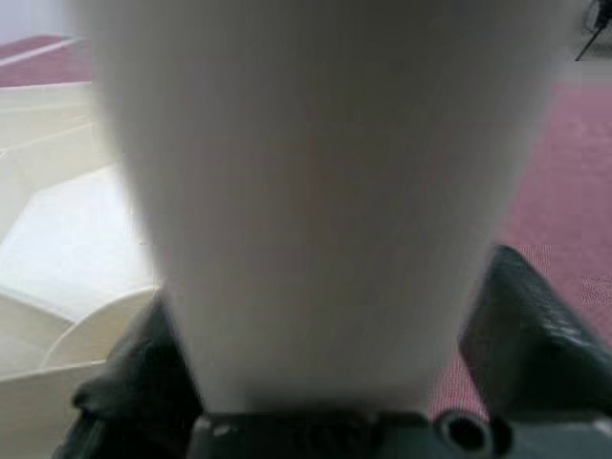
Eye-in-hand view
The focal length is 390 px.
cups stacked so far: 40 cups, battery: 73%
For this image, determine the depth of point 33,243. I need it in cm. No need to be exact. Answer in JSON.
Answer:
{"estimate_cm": 26}
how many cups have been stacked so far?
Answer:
40 cups have been stacked so far.
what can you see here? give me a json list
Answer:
["pale tapered cup-like object", "cream divided tray", "black gripper fingers", "reddish-pink surface"]
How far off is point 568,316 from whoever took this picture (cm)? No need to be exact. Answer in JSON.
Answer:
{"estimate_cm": 6}
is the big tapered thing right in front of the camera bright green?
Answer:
no, it's a pale greyish white
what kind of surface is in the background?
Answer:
it's a reddish-pink, fabric-like surface.
